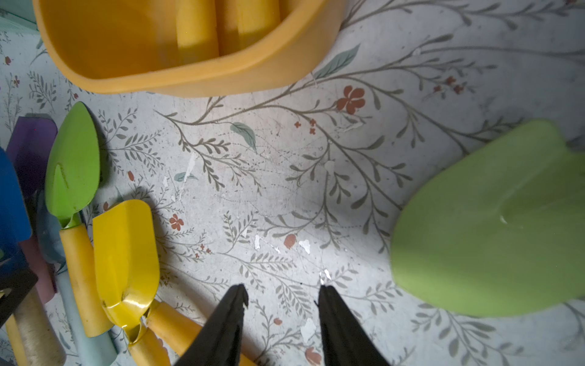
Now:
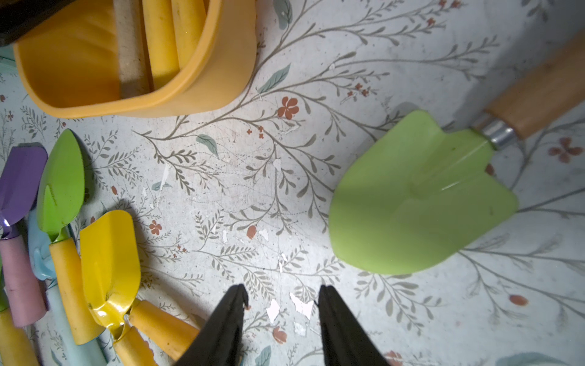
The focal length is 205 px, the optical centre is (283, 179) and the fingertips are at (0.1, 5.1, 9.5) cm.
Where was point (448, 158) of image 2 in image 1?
[572, 185]
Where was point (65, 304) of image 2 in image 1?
[76, 294]
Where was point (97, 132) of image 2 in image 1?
[113, 108]
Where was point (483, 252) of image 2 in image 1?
out of view
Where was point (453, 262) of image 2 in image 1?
[548, 309]
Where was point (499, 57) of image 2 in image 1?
out of view
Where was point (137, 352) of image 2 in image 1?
[154, 356]
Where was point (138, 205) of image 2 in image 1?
[157, 195]
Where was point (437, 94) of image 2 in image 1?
[563, 99]
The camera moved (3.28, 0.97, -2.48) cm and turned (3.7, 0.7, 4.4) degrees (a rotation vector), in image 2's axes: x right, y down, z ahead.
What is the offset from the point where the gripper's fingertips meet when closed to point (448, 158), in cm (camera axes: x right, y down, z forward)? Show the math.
Same point in image 1: (572, 185)
Lens distortion: small
Corrected for the turn = (572, 185) rotated by (-3.7, -0.7, -4.4) degrees = (565, 176)
Disparity in x = 565 - 448 = 117 px
Pixels from centre = 565 - 283 = 282 px
Depth = (focal length × move right - pixels from centre × move ahead) / disparity = (205 × 3.28 - 282 × (-2.48)) / 117 = (672.4 - (-699.36)) / 117 = 1371.76 / 117 = 11.7 cm
Right of the camera = (x - centre x) × depth / focal length = (448 - 283) × 11.7 / 205 = 9.4 cm
Down from the camera = (y - centre y) × depth / focal length = (158 - 179) × 11.7 / 205 = -1.2 cm
From the fingertips = (right, down, depth) - fingertips = (9.4, -1.2, 11.7) - (0.1, 5.1, 9.5) = (9.3, -6.3, 2.2) cm
Between the fingers? no
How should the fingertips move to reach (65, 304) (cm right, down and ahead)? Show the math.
Same point in image 1: (76, 294)
Lens distortion: small
Corrected for the turn = (76, 294) rotated by (-3.7, -0.7, -4.4) degrees = (72, 331)
Disparity in y = 331 - 304 = 27 px
Pixels from centre = 331 - 179 = 152 px
Depth = (focal length × move down - pixels from centre × move ahead) / disparity = (205 × 0.97 - 152 × (-2.48)) / 27 = (198.85 - (-376.96)) / 27 = 575.81 / 27 = 21.3 cm
Right of the camera ≈ -22.6 cm
Down from the camera ≈ 12.1 cm
From the fingertips = (right, down, depth) - fingertips = (-22.6, 12.1, 21.3) - (0.1, 5.1, 9.5) = (-22.7, 7.0, 11.8) cm
Between the fingers? no
